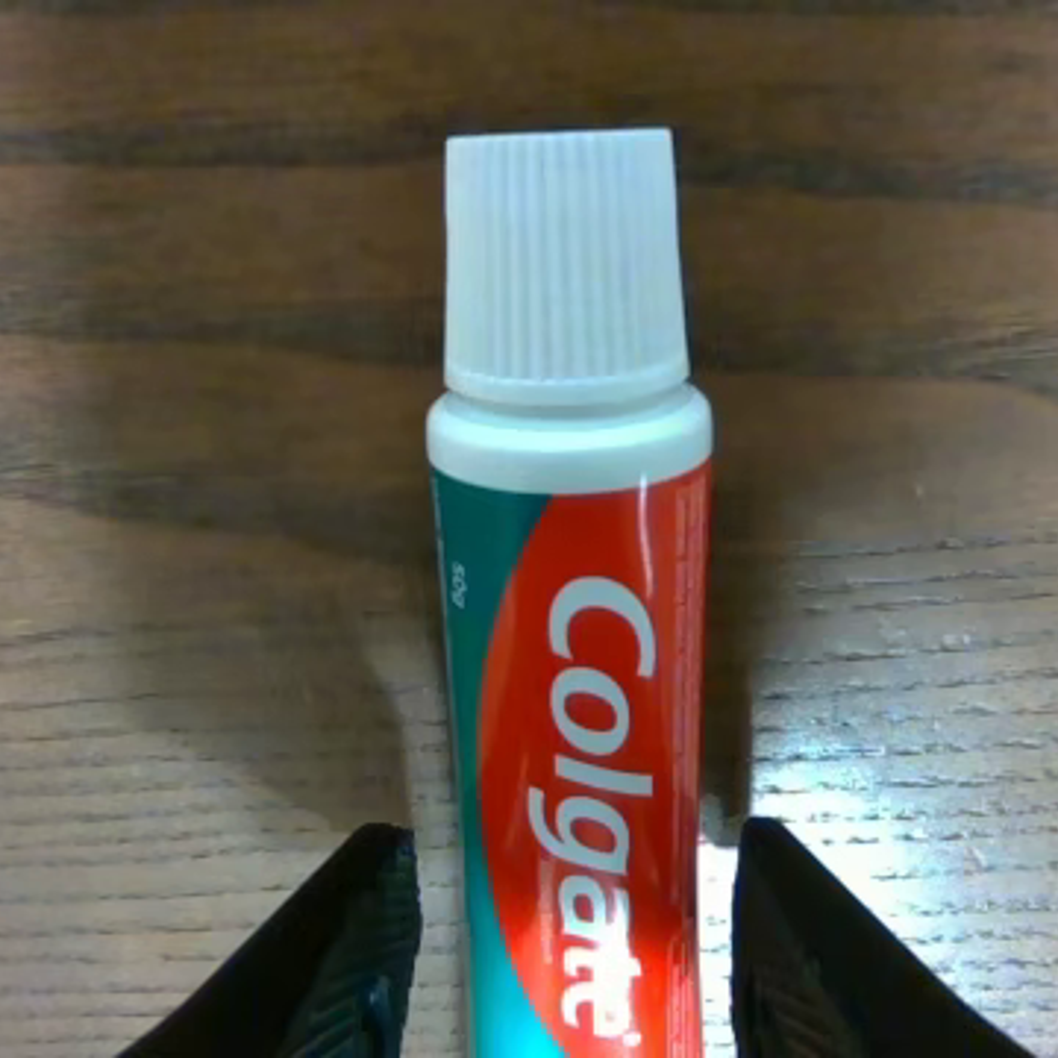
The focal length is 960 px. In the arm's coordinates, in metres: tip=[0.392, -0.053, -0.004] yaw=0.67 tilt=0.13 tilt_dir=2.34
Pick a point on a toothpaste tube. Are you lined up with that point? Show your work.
Toothpaste tube: at (574, 677)
Spot straight below the gripper: (539, 868)
Offset right in the image ≈ 0.003 m
Offset up in the image ≈ 0.027 m
Image right, in the arm's axes = (cos(yaw), sin(yaw)) = (cos(0.67), sin(0.67)) = (0.784, 0.621)
Image up, in the arm's axes = (-sin(yaw), cos(yaw)) = (-0.621, 0.784)
Move = offset right * image right + offset up * image up = 0.003 * (0.784, 0.621) + 0.027 * (-0.621, 0.784) = (-0.014, 0.023) m
Target = tip + move = (0.392, -0.053) + (-0.014, 0.023) = (0.378, -0.030) m
Length of the move = sqrt((-0.014)^2 + 0.023^2) = 0.027 m
Lined up (within 0.02 m)? 0.027 >= 0.02, so no
